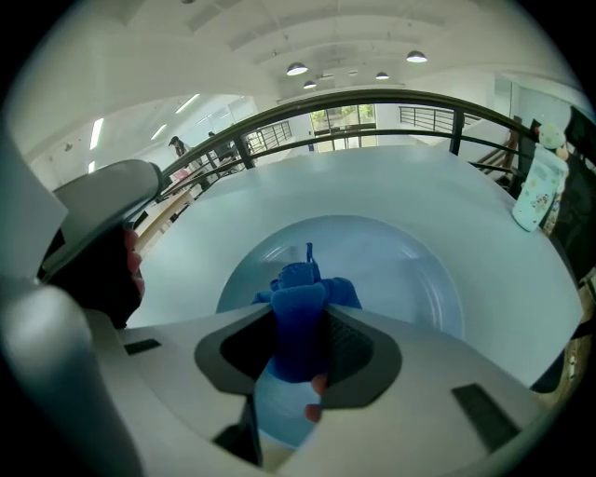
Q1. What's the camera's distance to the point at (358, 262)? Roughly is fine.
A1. 17 centimetres

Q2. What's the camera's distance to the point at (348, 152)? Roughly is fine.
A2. 54 centimetres

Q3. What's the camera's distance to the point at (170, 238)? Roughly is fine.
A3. 39 centimetres

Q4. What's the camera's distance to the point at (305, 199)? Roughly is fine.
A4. 33 centimetres

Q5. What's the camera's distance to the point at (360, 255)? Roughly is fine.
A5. 18 centimetres

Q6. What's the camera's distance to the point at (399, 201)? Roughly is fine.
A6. 25 centimetres

